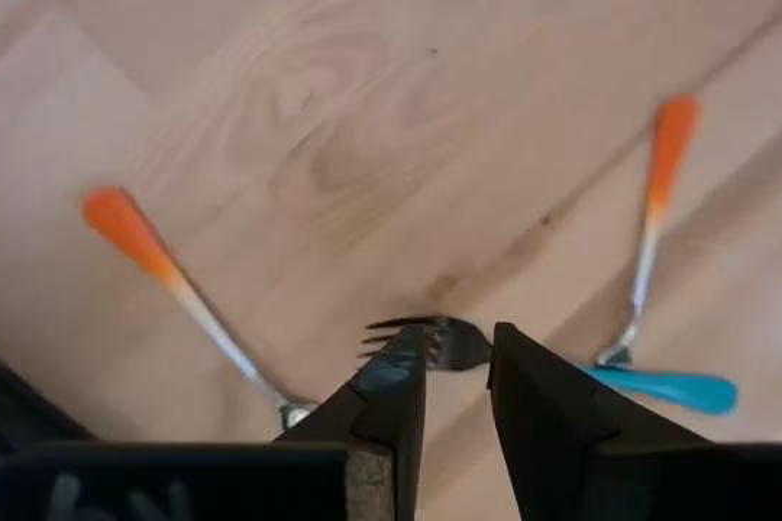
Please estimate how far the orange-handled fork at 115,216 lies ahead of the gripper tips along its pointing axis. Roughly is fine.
3 inches
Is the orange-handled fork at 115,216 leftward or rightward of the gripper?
Left
